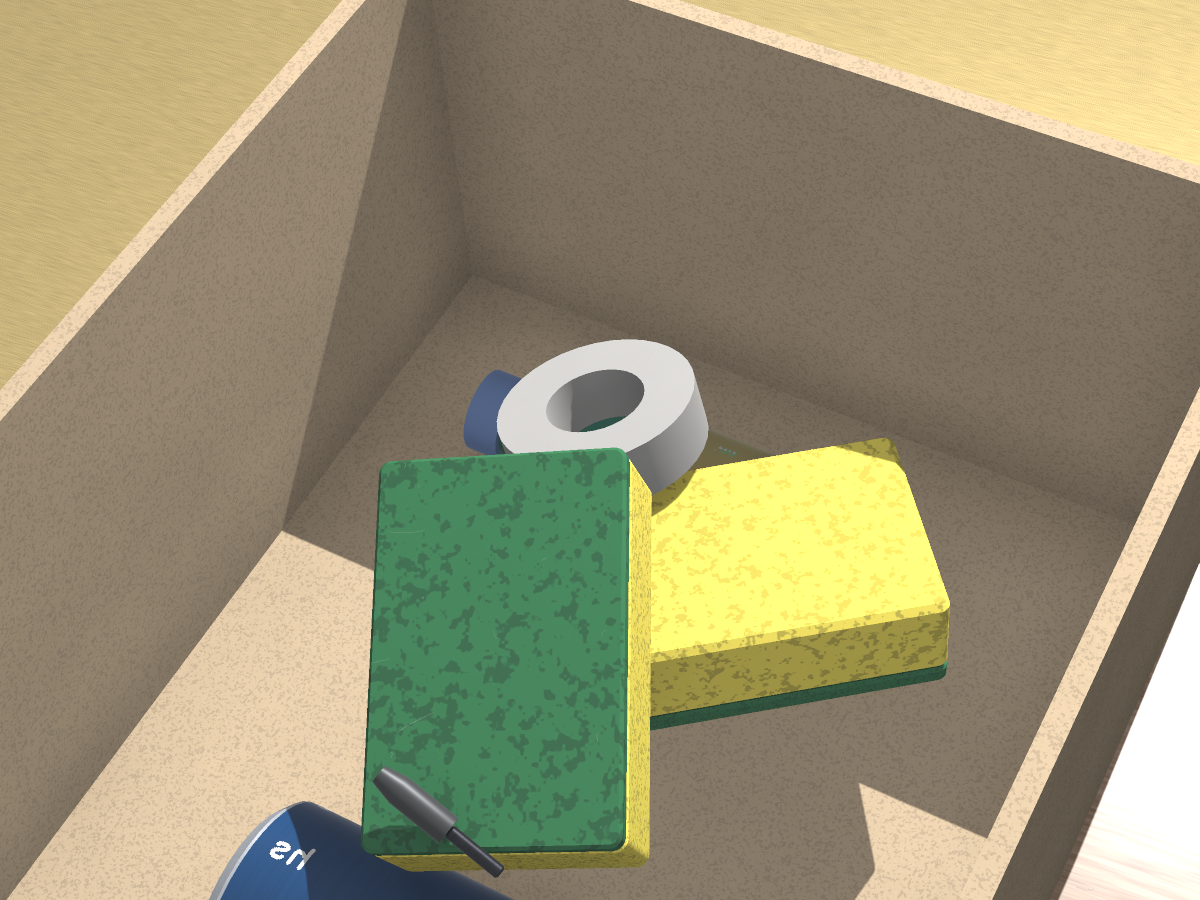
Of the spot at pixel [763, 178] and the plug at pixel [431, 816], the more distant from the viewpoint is the spot at pixel [763, 178].
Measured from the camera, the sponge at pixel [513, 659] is 59.2 cm away.
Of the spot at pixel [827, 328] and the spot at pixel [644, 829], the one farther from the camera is the spot at pixel [827, 328].
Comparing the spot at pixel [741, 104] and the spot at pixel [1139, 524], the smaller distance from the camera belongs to the spot at pixel [1139, 524].
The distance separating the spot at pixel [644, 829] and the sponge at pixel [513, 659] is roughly 6.0 cm.
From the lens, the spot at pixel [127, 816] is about 70.1 cm away.
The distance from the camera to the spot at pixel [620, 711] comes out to 58.1 cm.
